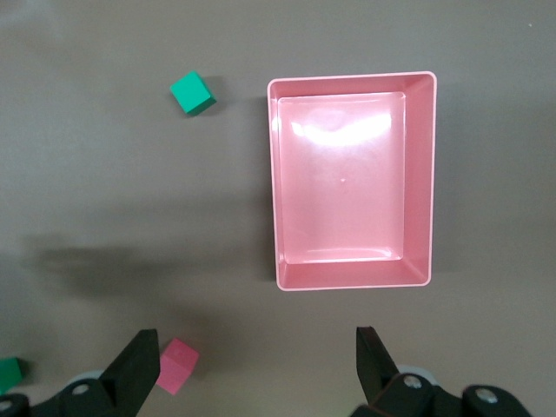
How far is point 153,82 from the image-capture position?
57.9cm

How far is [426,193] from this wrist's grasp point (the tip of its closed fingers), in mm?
428

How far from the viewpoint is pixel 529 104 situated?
56.5cm

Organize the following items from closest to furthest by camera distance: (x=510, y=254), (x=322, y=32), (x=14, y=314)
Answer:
(x=322, y=32)
(x=510, y=254)
(x=14, y=314)

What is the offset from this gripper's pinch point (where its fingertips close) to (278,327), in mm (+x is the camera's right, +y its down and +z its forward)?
(8, 168, 487)

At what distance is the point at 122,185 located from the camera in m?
0.612

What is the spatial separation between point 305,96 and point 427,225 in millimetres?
289

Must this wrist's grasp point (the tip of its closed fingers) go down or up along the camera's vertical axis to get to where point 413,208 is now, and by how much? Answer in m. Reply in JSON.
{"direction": "up", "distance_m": 0.063}

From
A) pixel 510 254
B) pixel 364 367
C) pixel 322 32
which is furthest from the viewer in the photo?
pixel 510 254

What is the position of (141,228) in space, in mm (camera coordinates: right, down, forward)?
(-259, 34, 625)

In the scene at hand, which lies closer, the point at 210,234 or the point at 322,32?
the point at 322,32

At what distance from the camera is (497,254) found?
61.2 cm

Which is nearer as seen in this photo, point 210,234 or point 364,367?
point 364,367

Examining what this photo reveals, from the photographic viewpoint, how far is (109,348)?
671 mm

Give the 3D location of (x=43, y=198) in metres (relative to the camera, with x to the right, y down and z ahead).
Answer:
(-0.439, -0.021, 0.620)

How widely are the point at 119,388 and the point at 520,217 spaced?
689mm

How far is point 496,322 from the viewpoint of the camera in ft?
2.084

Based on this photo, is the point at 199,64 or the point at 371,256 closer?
the point at 199,64

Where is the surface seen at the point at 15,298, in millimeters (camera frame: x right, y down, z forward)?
(-522, 175, 657)

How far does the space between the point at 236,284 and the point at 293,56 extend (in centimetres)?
42.1

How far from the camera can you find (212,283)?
2.098ft

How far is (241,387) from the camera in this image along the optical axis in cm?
67.7

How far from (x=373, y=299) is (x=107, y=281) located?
0.512 m

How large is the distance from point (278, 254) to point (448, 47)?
444 millimetres

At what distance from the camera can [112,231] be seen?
24.70 inches

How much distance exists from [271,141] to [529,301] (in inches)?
22.43

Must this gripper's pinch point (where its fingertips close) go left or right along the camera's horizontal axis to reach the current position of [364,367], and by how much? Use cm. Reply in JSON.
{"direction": "right", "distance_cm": 4.5}
